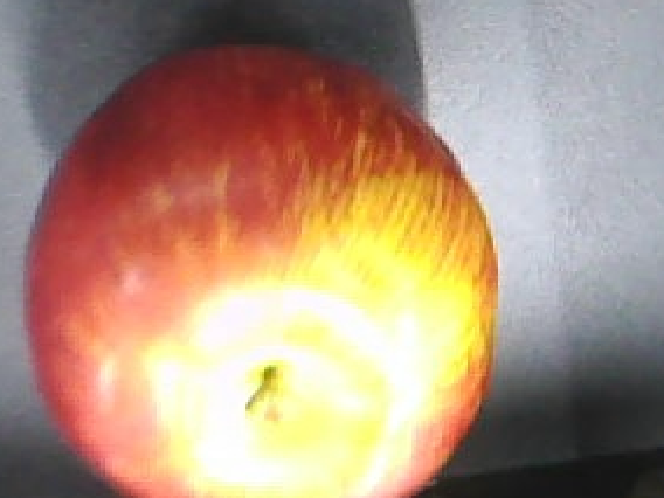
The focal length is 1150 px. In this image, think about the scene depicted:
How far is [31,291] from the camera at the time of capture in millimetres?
162

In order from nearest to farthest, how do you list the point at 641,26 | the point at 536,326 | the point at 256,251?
the point at 256,251, the point at 641,26, the point at 536,326

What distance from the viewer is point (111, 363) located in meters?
0.148

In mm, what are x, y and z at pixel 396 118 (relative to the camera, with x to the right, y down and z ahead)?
(9, -18, 160)

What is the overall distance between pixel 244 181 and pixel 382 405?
34 mm

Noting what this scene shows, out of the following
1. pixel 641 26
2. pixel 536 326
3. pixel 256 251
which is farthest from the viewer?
pixel 536 326

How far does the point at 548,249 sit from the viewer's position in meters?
0.220

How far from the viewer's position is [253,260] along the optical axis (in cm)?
14.1

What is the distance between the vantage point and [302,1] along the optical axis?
20.2 centimetres

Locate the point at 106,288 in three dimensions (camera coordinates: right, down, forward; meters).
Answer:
(-0.029, 0.005, 0.146)

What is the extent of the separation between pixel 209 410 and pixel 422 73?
84 millimetres

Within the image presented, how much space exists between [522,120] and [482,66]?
0.49 inches

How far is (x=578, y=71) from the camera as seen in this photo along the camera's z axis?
207 millimetres

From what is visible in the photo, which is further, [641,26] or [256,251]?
[641,26]

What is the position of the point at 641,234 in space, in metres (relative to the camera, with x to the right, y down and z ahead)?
(0.056, -0.002, 0.219)

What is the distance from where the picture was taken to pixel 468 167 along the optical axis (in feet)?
0.707

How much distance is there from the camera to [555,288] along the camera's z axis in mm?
223

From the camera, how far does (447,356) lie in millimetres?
153

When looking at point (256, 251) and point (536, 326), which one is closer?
point (256, 251)

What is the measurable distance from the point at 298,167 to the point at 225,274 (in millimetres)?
17

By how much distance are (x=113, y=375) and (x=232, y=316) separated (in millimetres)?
19
